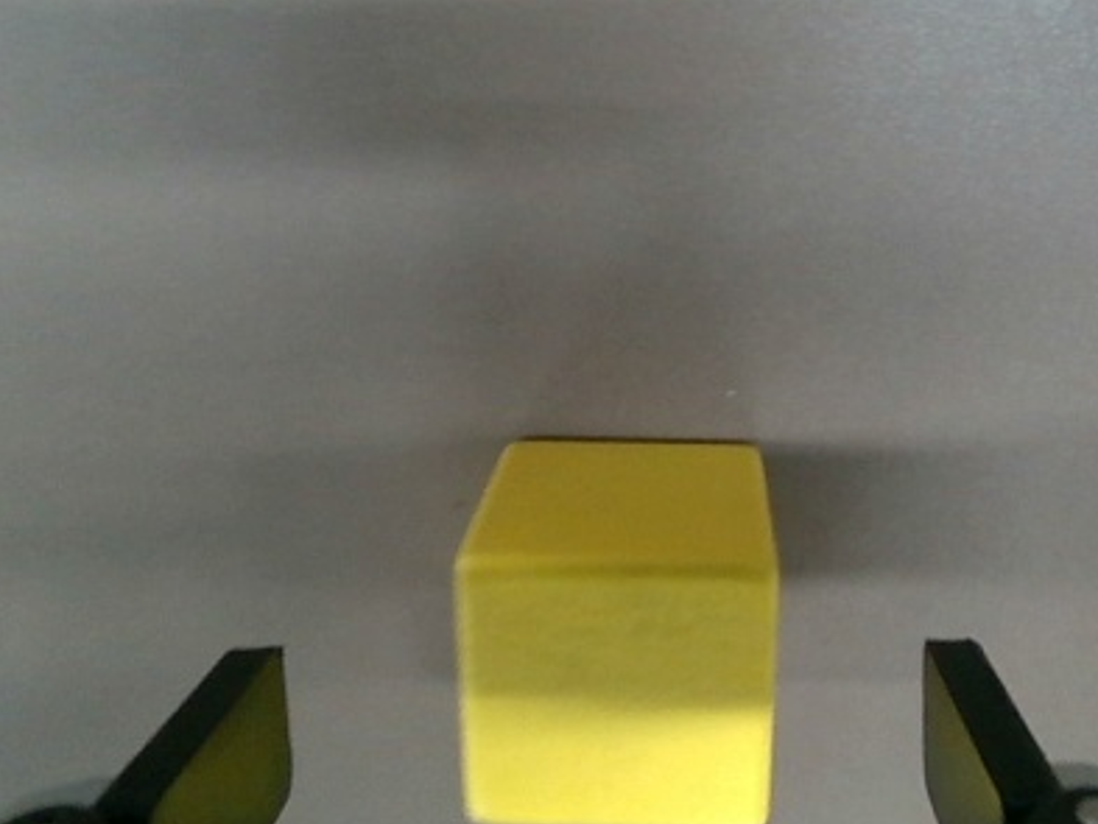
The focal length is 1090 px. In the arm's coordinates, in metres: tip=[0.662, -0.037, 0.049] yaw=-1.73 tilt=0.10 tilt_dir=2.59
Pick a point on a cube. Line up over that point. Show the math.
Cube: at (616, 635)
Going straight down, the gripper lands at: (609, 645)
Gap right in the image ≈ 0.002 m
Gap up in the image ≈ 0.002 m
Image right, in the arm's axes = (cos(yaw), sin(yaw)) = (cos(-1.73), sin(-1.73)) = (-0.159, -0.987)
Image up, in the arm's axes = (-sin(yaw), cos(yaw)) = (0.987, -0.159)
Move = gap right * image right + gap up * image up = 0.002 * (-0.159, -0.987) + 0.002 * (0.987, -0.159) = (0.002, -0.002) m
Goal = tip + move = (0.662, -0.037) + (0.002, -0.002) = (0.664, -0.039) m
Length of the move = sqrt(0.002^2 + (-0.002)^2) = 0.003 m
Already lined up (within 0.02 m)? 0.003 < 0.02, so yes
